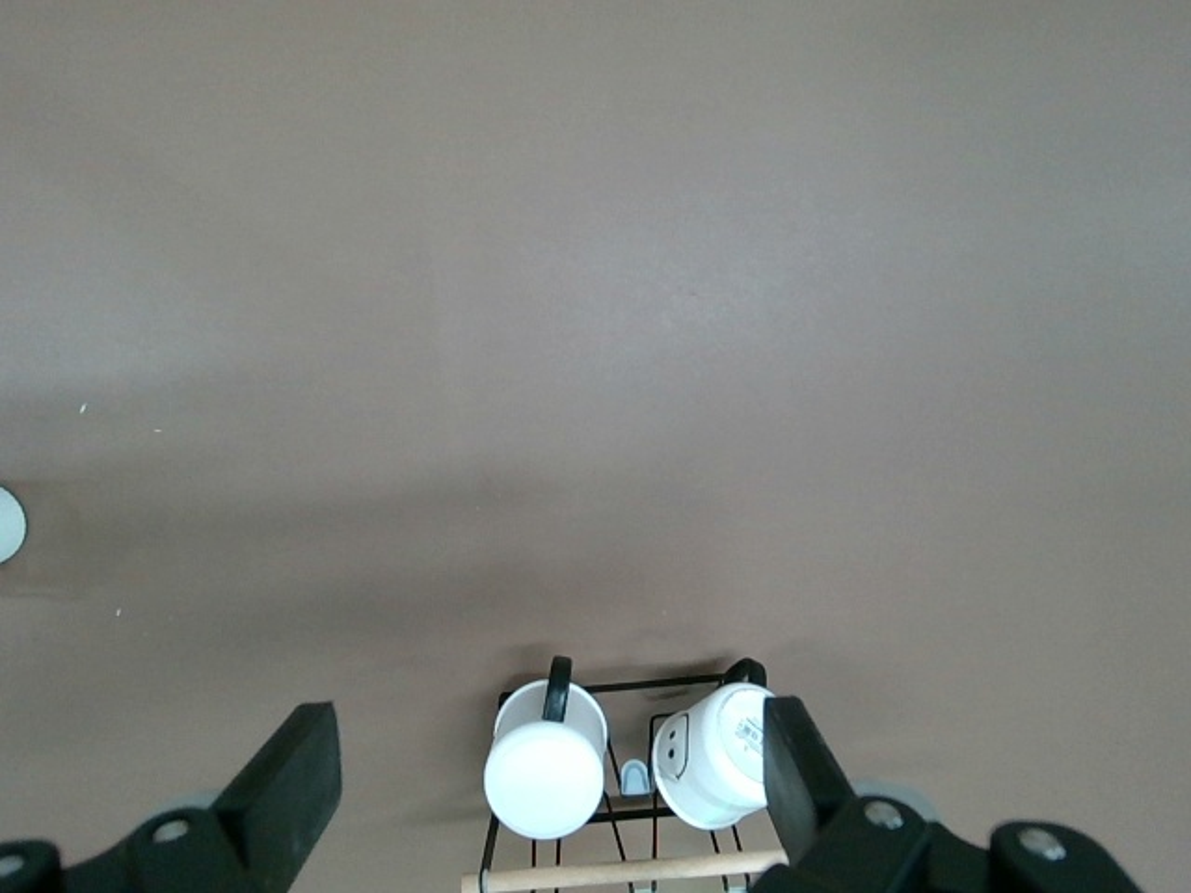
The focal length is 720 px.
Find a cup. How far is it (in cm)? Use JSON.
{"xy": [544, 771], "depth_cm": 52.4}
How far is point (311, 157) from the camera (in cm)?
60.6
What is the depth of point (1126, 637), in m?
0.669
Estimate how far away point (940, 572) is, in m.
0.658
